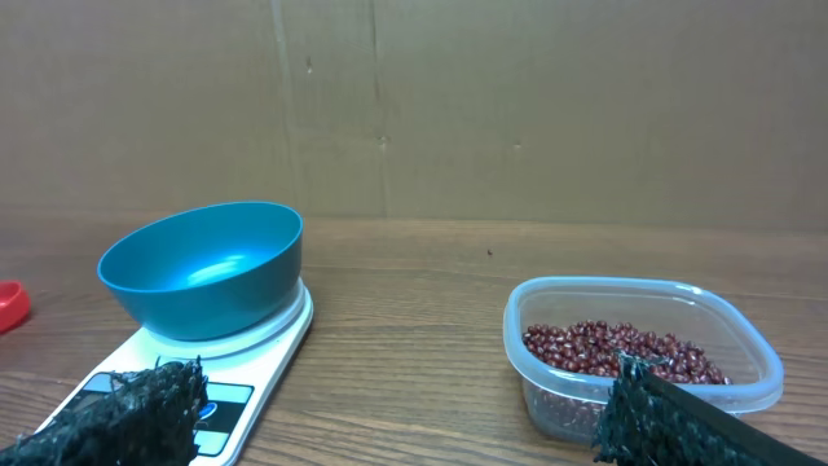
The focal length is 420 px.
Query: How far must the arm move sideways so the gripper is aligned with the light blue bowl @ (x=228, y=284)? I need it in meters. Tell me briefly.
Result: Approximately 0.135 meters to the left.
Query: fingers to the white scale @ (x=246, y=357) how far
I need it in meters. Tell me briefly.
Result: It's 0.290 meters.
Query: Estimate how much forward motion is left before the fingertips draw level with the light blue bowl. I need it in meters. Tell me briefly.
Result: That'd be 0.191 meters.
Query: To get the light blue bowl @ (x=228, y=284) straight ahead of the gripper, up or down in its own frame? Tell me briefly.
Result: Move down.
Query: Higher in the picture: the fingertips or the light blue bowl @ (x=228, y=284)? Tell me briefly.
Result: The light blue bowl @ (x=228, y=284) is higher in the picture.
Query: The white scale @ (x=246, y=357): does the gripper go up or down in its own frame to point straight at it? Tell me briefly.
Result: Move down.
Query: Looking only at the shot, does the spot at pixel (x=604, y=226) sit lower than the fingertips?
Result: No.
